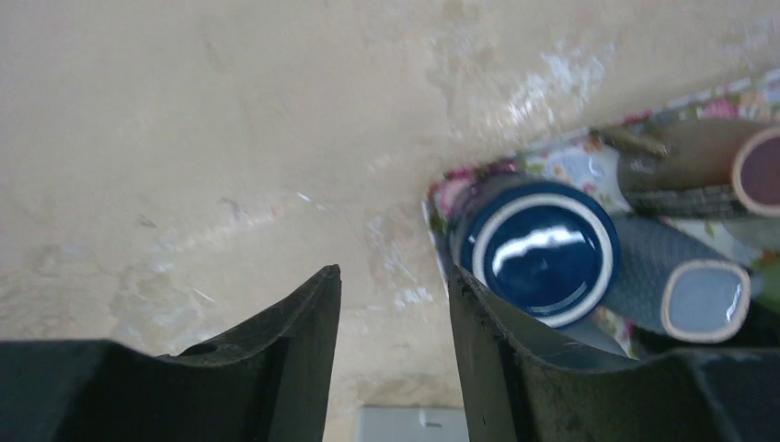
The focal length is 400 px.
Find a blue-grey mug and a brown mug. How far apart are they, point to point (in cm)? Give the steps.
Blue-grey mug: at (680, 281), depth ≈ 19.7 cm
Brown mug: at (698, 157), depth ≈ 21.0 cm
Offset in the image plane ≈ 6.7 cm
Depth offset = 21.0 − 19.7 = 1.3 cm
Total distance = √(offset in the image plane² + depth offset²) = √(6.7² + 1.3²) = 6.8 cm
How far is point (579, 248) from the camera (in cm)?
20.4
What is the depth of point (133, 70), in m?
0.28
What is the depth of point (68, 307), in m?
0.32
